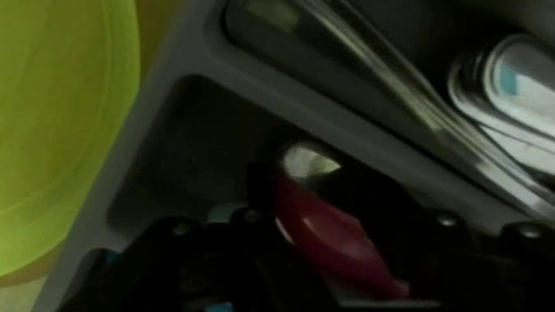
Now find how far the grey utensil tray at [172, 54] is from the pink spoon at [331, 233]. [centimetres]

8.2

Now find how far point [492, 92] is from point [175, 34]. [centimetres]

9.6

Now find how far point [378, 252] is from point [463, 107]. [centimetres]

5.6

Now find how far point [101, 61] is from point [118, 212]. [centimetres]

5.8

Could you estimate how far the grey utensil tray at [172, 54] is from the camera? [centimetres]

12.6

